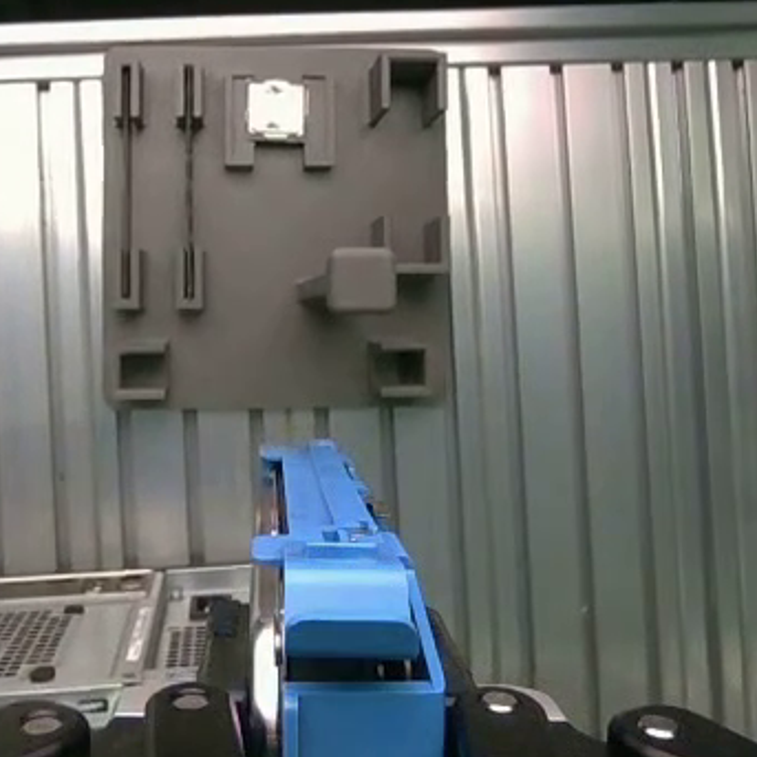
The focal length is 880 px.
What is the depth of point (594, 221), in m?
0.546
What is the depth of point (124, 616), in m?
0.437
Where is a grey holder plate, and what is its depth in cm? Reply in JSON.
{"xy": [279, 235], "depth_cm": 52.6}
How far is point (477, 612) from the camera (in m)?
0.532
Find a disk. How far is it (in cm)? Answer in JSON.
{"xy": [332, 605], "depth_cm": 11.9}
